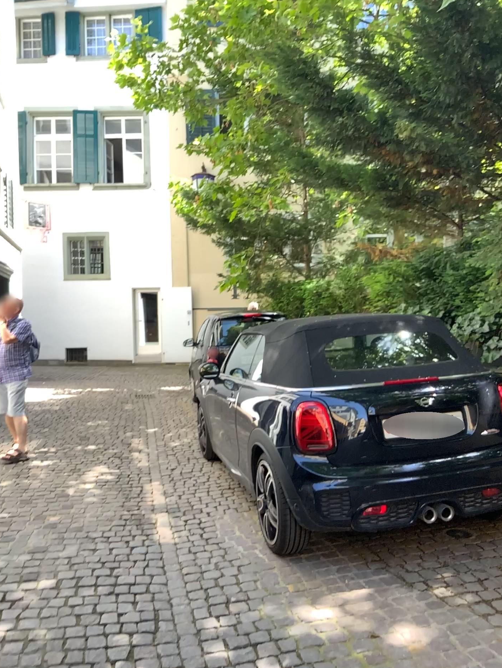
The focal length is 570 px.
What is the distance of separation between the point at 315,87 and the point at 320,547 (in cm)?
377

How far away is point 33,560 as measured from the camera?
3.43 meters

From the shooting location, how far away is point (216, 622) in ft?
8.90

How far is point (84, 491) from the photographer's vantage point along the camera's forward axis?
4721 mm

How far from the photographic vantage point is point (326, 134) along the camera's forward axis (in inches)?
196

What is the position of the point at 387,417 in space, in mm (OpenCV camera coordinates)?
(779, 474, 3251)

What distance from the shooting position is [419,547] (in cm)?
340

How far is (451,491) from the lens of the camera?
3.22m

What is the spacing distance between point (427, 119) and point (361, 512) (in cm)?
327

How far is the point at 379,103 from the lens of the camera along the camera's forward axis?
463 centimetres

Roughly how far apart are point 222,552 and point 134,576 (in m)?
0.57

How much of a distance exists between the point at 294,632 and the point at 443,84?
148 inches

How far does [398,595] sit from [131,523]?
1.97 metres

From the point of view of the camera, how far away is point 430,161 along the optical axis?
4825mm

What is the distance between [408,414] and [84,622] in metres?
2.01

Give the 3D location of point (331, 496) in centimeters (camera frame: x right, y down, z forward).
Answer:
(44, 89, 311)

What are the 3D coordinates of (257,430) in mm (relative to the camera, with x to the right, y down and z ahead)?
(40, 638, 3771)

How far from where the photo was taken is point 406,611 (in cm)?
272
